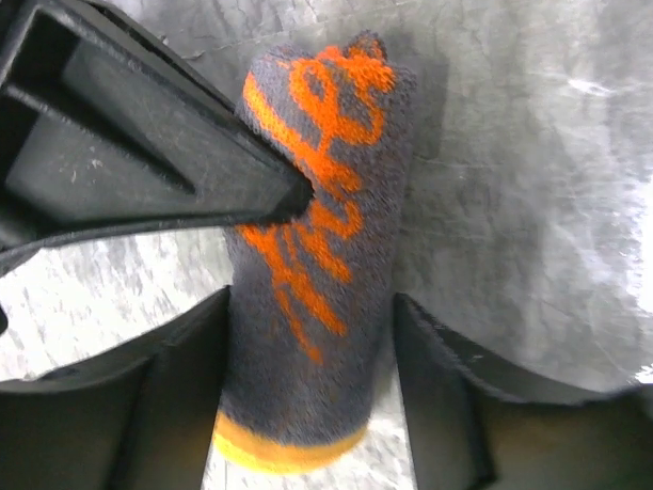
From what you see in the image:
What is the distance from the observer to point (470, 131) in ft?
0.432

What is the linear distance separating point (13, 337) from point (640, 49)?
375 mm

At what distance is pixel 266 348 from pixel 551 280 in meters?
0.091

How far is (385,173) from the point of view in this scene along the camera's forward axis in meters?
0.117

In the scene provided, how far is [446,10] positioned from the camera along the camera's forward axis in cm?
12.8

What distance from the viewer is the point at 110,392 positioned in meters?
0.064

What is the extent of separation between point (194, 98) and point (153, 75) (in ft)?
0.037

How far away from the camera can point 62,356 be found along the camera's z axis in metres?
0.268

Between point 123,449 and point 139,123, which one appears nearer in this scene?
point 123,449

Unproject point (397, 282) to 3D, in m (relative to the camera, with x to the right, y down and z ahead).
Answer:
(0.026, 0.014, 0.153)

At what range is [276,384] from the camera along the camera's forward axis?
12.7 cm

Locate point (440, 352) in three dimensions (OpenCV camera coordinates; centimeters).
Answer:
(2.5, 2.4, 9.1)

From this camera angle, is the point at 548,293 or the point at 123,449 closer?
the point at 123,449

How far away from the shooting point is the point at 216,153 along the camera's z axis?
0.115 meters

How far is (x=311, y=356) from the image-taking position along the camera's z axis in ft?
0.408

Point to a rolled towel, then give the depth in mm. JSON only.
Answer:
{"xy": [322, 206], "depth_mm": 118}

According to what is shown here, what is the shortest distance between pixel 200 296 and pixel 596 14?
0.182 metres

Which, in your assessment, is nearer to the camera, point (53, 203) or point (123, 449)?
point (123, 449)
